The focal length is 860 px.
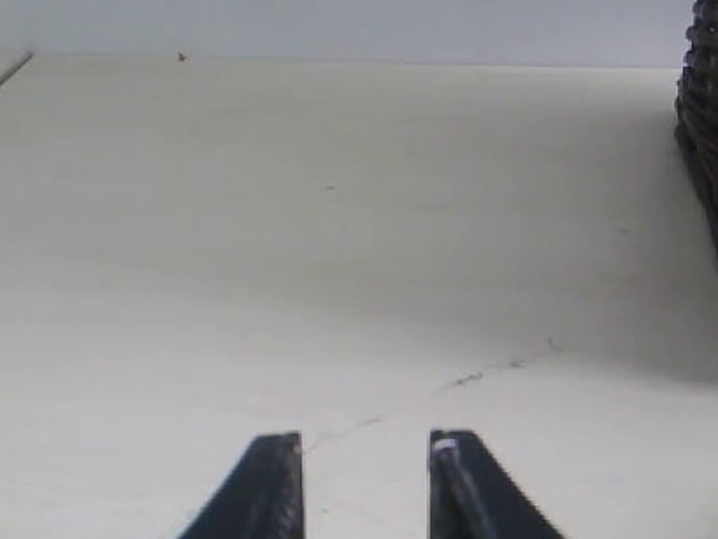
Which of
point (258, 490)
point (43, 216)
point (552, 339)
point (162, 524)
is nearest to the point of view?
point (258, 490)

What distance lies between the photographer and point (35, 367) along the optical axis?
0.388 meters

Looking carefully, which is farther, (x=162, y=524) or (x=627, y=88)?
(x=627, y=88)

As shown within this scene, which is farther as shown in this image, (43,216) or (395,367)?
(43,216)

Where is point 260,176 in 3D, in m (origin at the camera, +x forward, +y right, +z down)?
(0.526, -0.060, -0.057)

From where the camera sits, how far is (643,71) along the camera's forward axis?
63.4cm

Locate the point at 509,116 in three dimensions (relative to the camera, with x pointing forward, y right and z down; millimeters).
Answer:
(583, 102, -103)

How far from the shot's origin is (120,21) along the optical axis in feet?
2.219

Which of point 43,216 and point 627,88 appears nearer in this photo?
point 43,216

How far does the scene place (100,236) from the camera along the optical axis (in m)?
0.475

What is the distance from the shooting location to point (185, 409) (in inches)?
14.37

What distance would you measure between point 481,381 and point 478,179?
175 mm

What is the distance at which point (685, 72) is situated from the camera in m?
0.530

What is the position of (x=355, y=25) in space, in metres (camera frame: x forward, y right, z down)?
(0.652, -0.003, -0.184)

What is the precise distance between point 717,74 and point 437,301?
19.6 cm

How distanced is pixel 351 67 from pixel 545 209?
0.771 ft

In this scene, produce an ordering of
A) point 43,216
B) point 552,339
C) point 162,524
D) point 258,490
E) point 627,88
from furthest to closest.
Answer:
1. point 627,88
2. point 43,216
3. point 552,339
4. point 162,524
5. point 258,490

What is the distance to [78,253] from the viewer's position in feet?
1.514

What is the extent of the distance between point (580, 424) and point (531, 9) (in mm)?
372

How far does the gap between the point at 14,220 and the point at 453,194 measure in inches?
9.87

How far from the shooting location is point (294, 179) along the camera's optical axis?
521 mm

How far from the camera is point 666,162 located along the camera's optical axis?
0.525 meters

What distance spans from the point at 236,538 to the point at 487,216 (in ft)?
1.330
